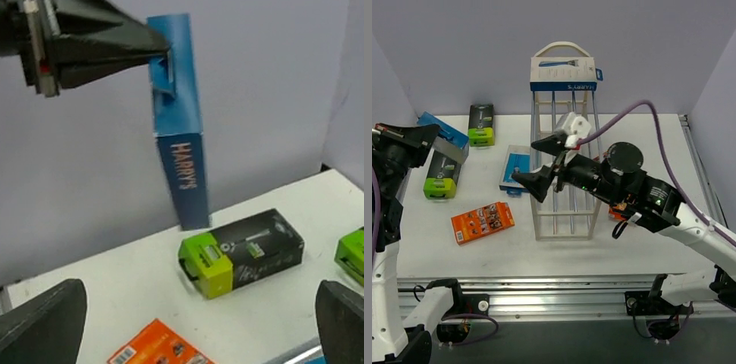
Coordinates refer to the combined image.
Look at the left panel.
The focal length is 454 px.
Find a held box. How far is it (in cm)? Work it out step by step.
Location: (179, 135)
Opposite edges: (152, 125), (201, 120)
Size in the image = √((201 - 152)² + (125 - 120)²) = 49 px
Physical size ≈ 3.3 cm
Distance = focal length · physical size / size in the image = 454 · 3.3 / 49 = 30.6 cm
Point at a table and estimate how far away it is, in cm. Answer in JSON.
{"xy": [123, 301], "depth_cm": 73.9}
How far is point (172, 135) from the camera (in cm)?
31.1
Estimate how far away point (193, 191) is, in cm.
37.5
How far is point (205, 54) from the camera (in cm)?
72.1
